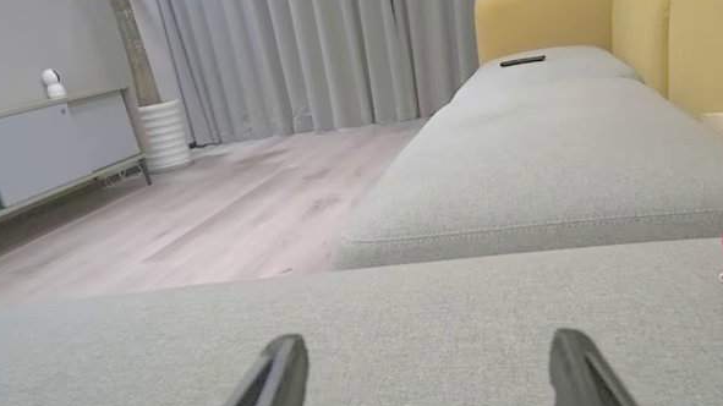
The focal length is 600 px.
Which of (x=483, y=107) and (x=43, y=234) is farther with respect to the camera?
(x=43, y=234)

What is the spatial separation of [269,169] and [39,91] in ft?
3.851

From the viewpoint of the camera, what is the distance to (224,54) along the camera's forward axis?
13.885ft

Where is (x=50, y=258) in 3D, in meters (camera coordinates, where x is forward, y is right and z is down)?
(2.277, -1.121, 0.208)

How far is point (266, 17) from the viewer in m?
4.095

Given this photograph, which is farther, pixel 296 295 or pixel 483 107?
pixel 483 107

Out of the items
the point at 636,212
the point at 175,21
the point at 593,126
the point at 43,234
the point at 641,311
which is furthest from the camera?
the point at 175,21

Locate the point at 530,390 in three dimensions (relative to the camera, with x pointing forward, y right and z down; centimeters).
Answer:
(28.3, 8.4, 9.3)

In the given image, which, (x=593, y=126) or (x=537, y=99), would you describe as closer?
(x=593, y=126)

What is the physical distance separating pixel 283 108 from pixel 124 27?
1047 millimetres

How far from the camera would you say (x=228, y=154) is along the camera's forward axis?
3.831 meters

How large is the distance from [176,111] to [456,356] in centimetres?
356.9

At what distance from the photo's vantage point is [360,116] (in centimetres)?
412.4

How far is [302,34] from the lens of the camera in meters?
4.066

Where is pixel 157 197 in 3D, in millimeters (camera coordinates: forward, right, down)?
(3014, -968, -16)

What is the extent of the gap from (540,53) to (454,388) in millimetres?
2357

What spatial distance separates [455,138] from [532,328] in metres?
0.724

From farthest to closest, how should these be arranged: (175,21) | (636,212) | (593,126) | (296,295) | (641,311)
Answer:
(175,21) > (593,126) > (636,212) > (296,295) > (641,311)

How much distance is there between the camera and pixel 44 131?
105.93 inches

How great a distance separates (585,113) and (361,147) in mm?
2281

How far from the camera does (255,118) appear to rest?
4.300 meters

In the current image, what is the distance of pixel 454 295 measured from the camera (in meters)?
0.410

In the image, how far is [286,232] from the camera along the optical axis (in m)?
2.030
